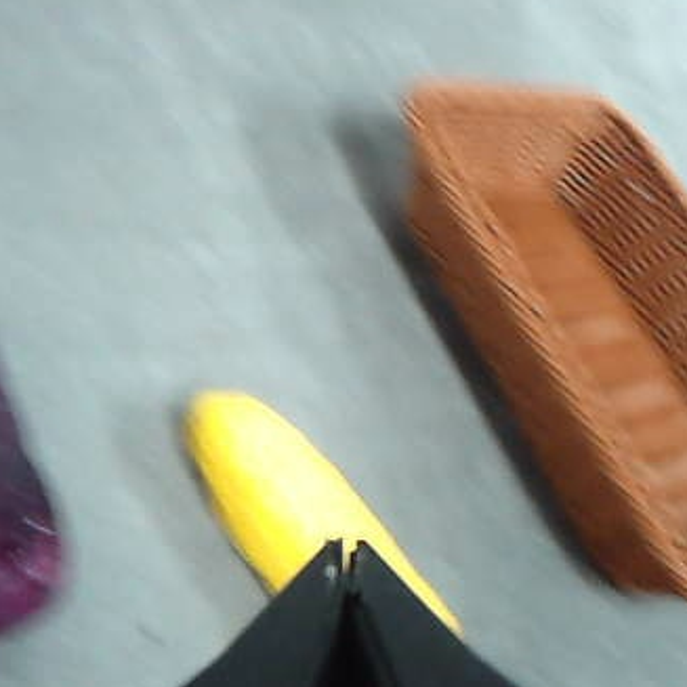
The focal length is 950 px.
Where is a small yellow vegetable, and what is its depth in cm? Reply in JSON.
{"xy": [280, 494], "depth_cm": 33.1}
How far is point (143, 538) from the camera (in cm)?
32.9
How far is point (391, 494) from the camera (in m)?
0.398
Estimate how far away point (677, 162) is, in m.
0.729
